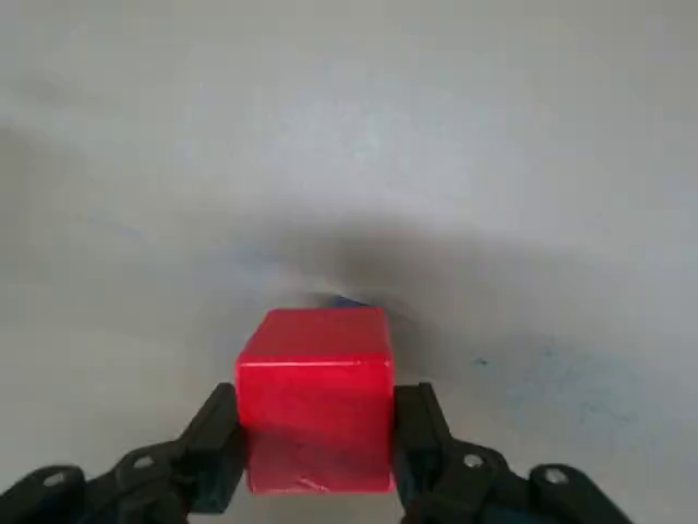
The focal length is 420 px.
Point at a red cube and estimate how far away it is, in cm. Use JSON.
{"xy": [313, 370], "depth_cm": 11.6}
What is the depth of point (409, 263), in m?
0.25
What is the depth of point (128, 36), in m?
0.24
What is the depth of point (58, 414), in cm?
27.6
